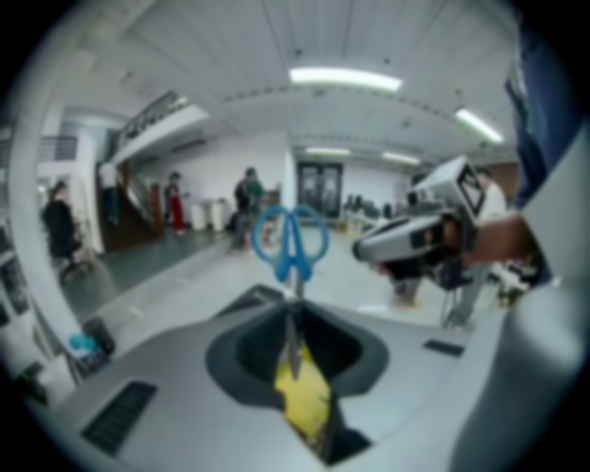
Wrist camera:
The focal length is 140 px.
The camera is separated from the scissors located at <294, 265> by 0.12 metres.
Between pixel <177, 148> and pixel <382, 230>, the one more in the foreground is pixel <382, 230>.
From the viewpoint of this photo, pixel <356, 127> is 2.61 metres away.
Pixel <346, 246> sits 3.28 metres from the camera.
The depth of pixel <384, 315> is 1.21 metres.
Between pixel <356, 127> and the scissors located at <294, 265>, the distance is 3.82 metres.
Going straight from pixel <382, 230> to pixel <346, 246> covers 3.32 metres.
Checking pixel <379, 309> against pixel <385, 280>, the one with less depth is pixel <379, 309>.
